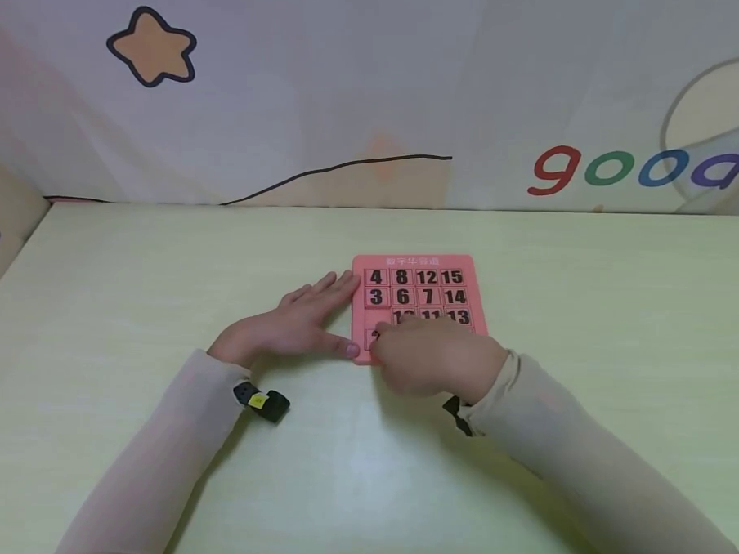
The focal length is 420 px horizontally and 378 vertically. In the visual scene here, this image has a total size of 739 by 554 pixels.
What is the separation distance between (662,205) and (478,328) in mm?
357

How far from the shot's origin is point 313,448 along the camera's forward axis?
412 millimetres

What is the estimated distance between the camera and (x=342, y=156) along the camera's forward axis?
0.569 metres

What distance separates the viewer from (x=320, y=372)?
1.501 ft

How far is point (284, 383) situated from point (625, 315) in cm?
39.7

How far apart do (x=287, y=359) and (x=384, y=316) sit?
125mm

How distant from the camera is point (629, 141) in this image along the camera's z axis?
53.8 cm

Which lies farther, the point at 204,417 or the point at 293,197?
the point at 293,197

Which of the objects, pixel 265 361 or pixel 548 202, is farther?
pixel 548 202

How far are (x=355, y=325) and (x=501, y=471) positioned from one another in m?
0.217

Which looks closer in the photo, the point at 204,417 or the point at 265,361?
the point at 204,417

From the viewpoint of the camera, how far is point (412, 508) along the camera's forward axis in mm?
380

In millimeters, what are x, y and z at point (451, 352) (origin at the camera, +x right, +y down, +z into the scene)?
(62, 64, 322)

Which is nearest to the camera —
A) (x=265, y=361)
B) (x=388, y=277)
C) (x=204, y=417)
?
(x=204, y=417)

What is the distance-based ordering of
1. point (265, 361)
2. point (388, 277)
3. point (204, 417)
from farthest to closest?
point (388, 277), point (265, 361), point (204, 417)

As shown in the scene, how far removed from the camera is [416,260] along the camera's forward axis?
0.548m

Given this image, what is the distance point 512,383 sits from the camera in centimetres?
29.9

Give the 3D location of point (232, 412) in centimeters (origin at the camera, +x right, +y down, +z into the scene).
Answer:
(-12.6, 13.8, 37.6)

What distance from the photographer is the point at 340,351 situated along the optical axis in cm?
45.2

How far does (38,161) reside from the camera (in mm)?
604

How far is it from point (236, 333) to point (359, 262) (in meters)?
0.202

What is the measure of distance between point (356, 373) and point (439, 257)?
0.665 ft

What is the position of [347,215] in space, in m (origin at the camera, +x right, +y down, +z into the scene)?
(-0.033, -0.101, 0.618)
